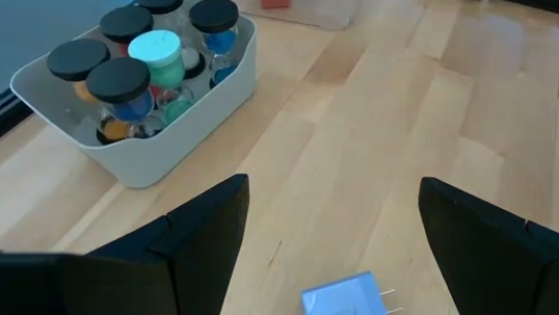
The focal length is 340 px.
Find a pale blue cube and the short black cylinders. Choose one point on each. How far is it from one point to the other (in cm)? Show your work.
Pale blue cube: pixel (345, 297), depth ~ 23.7 cm
Short black cylinders: pixel (122, 75), depth ~ 26.4 cm
Gap across the image ~ 23.7 cm
Depth gap = 26.4 - 23.7 = 2.7 cm
Total distance = sqrt(gap across the image**2 + depth gap**2) = sqrt(23.7**2 + 2.7**2) = 23.9 cm
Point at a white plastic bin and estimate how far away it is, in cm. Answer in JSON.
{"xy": [174, 128], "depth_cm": 29.6}
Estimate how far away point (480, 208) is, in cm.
8.0
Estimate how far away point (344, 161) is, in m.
0.34
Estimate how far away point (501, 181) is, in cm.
32.9
